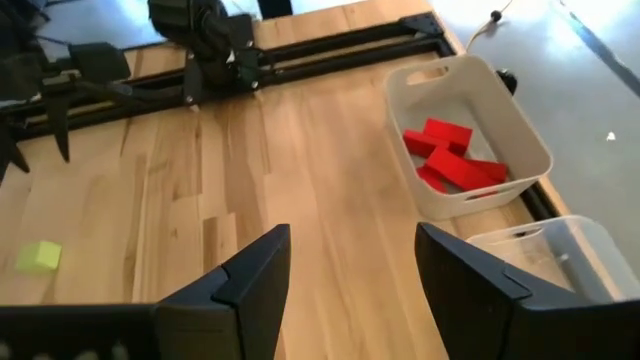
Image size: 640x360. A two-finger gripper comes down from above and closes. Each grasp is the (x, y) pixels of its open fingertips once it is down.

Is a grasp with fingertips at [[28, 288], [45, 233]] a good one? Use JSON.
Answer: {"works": true}

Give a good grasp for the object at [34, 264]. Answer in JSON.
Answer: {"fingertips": [[30, 279], [45, 240]]}

